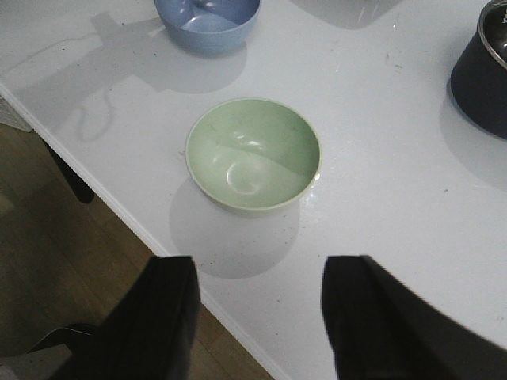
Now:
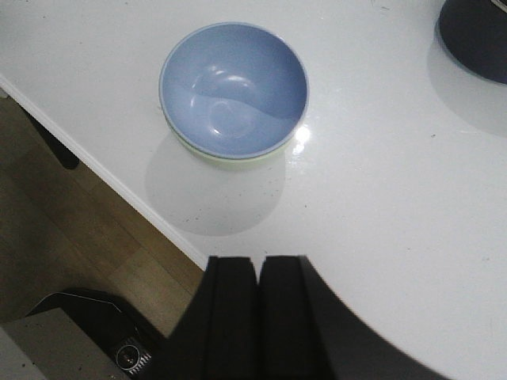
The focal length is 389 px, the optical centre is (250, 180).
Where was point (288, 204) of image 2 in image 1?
[302, 252]
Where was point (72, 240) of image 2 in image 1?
[81, 274]
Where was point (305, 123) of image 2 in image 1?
[318, 175]
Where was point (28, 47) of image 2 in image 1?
[61, 91]
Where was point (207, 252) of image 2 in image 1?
[220, 299]
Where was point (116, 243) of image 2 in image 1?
[125, 279]
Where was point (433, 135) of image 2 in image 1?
[446, 190]
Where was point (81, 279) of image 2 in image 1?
[87, 314]
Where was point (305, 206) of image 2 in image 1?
[318, 255]
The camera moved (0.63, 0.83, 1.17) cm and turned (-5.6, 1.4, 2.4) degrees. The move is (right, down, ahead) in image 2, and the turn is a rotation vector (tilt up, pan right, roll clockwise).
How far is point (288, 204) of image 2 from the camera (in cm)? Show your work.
Same point in image 1: (302, 252)
Lens distortion: small
Without the rotation = (302, 252) rotated by (5.6, -1.4, -2.4) degrees = (294, 211)
Parallax in y = 211 - 204 = 7 px, too small to triangulate
Depth ≈ 38.5 cm
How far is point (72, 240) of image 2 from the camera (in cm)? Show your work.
Same point in image 1: (81, 274)
Lens distortion: small
Without the rotation = (81, 274) rotated by (5.6, -1.4, -2.4) degrees = (76, 242)
Parallax in x = 76 - 72 = 4 px, too small to triangulate
Depth ≈ 109.3 cm
